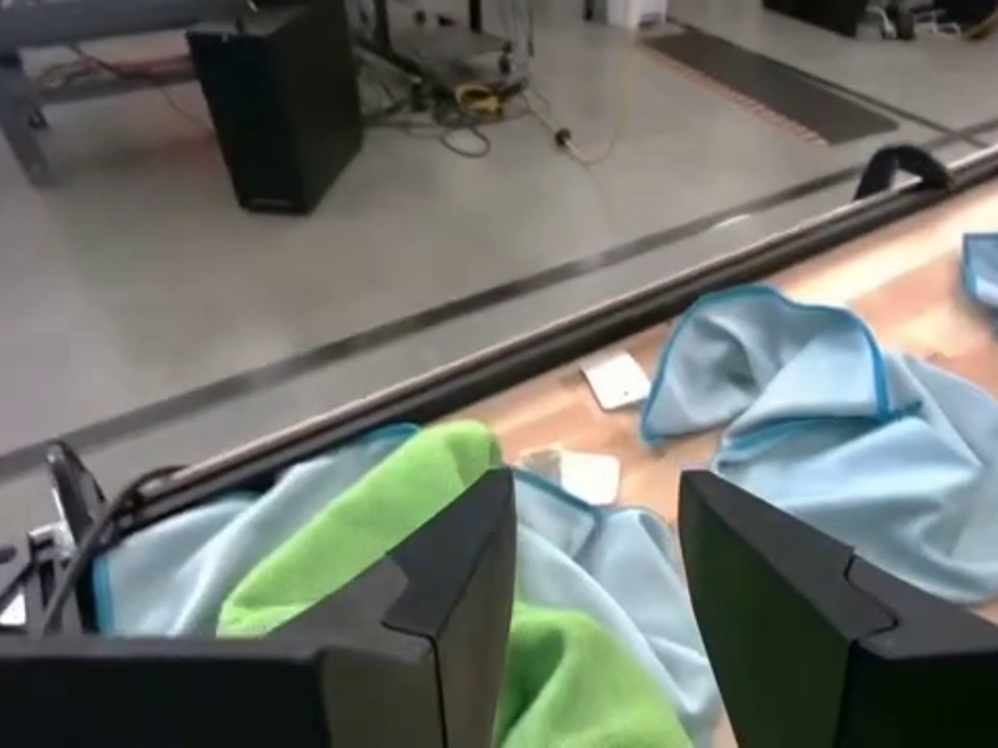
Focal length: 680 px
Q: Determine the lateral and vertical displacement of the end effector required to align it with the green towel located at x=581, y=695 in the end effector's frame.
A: 0.005 metres right, 0.136 metres down
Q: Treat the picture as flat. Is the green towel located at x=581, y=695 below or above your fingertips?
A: below
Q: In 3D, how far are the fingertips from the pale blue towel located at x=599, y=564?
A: 0.243 metres
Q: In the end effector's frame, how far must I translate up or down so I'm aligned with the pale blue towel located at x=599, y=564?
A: 0.148 metres down
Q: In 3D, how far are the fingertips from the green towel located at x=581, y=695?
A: 0.166 metres
